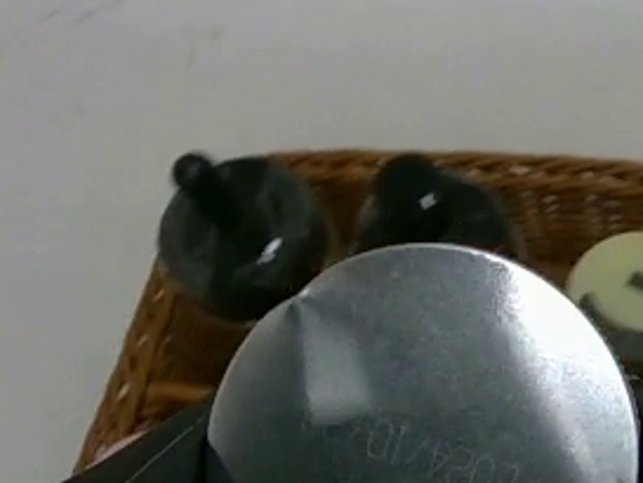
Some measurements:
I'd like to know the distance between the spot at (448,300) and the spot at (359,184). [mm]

around 314 millimeters

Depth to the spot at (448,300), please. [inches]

around 4.8 inches

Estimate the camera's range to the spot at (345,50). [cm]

around 56.8 centimeters

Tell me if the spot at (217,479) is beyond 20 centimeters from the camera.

no

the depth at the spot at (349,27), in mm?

around 579 millimeters

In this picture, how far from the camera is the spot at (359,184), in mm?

around 434 millimeters

